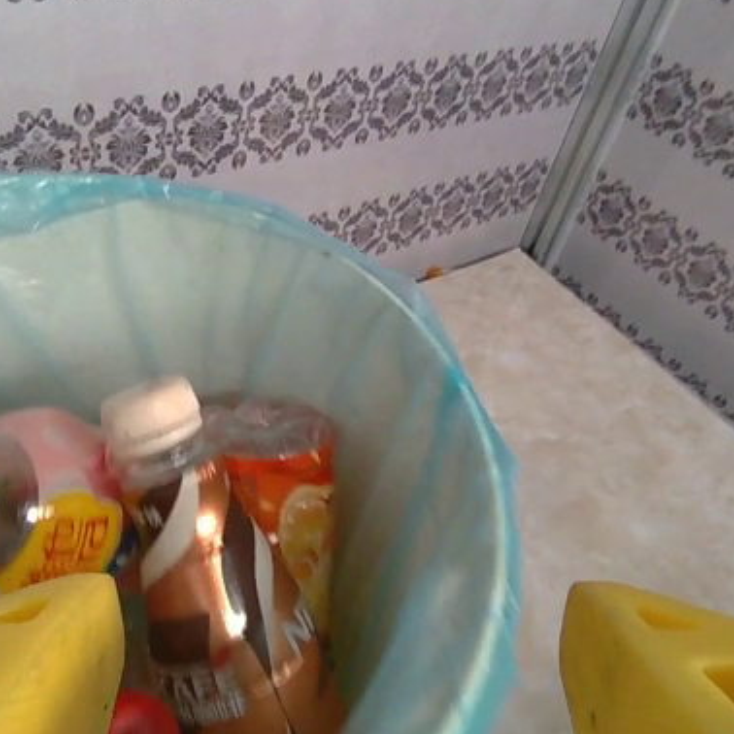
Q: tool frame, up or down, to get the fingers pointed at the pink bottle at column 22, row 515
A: down
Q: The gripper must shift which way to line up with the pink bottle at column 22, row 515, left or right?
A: left
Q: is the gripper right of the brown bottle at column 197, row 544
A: yep
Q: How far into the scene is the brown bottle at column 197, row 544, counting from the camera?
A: about 25.1 cm
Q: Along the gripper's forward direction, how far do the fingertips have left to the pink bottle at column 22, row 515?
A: about 11.8 cm
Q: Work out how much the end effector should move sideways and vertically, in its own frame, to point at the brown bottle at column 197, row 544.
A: left 4.8 cm, down 10.0 cm
